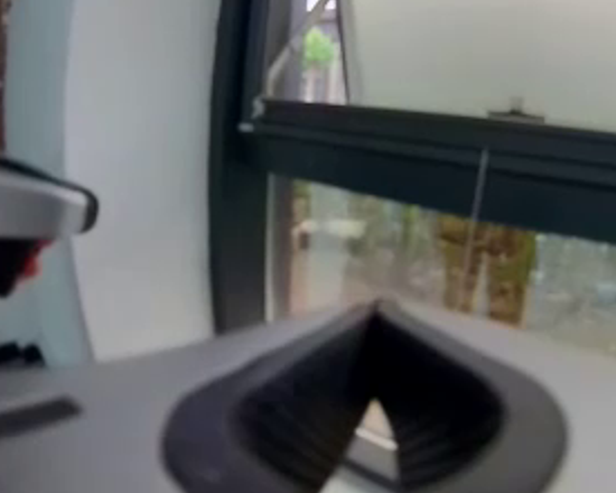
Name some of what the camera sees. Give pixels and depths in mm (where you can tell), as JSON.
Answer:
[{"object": "thin cord", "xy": [480, 193]}, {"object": "dark rail", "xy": [534, 166], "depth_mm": 310}, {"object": "pane", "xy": [545, 276]}]

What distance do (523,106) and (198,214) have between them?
671mm

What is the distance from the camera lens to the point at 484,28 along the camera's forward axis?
0.496m

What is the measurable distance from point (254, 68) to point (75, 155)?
1.015 feet

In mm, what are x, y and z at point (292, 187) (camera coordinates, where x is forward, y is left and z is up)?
(741, 36, 128)

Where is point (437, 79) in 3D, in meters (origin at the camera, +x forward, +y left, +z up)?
(0.626, -0.278, 0.352)

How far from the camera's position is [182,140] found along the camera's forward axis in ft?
1.812

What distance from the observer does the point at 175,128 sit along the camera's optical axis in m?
0.534

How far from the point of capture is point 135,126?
1.568ft

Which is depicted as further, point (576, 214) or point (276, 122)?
point (276, 122)

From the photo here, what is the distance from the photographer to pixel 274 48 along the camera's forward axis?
1.809ft

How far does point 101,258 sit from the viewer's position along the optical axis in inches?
20.08

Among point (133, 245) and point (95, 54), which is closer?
point (95, 54)

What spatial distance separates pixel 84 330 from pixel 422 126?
1.972 feet

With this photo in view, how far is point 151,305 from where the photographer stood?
0.614 m

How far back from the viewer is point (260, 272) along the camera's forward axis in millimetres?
771

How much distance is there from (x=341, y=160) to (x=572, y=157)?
0.302 m

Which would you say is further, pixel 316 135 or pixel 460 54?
pixel 460 54
